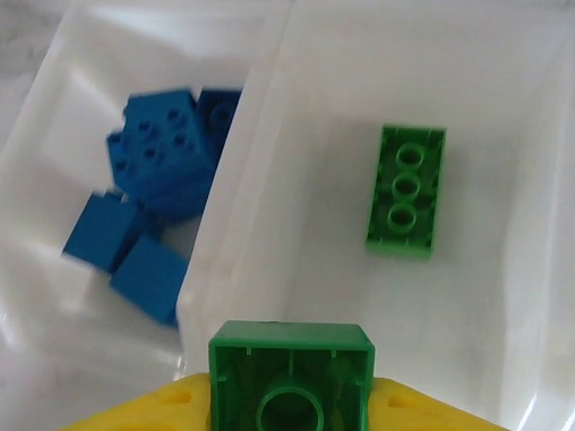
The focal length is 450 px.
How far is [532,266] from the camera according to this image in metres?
0.157

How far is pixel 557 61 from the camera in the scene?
172 mm

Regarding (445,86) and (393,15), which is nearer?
(393,15)

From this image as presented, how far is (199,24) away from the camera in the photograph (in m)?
0.216

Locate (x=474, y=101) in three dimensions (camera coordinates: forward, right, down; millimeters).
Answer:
(210, 88, -53)

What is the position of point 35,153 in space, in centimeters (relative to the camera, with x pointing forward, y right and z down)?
(21.5, -12.2, -3.0)

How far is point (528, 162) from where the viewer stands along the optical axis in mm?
192

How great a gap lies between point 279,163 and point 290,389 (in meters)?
0.117

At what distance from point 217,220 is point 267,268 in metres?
0.036

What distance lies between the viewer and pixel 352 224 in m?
0.239

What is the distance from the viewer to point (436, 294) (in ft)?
0.714

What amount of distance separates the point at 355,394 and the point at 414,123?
7.41 inches

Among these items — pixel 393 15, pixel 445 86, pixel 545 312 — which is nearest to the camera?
pixel 545 312

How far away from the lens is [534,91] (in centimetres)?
19.0

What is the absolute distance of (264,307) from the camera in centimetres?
20.0

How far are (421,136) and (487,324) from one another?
0.096 m

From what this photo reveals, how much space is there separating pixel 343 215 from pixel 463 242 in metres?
0.063

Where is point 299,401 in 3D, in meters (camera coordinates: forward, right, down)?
(0.086, 0.002, 0.037)

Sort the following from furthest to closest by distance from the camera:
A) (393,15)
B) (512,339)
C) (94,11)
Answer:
(94,11) > (393,15) > (512,339)

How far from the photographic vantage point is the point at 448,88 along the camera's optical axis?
0.680ft

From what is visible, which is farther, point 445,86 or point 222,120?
point 222,120

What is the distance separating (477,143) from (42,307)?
0.798 feet
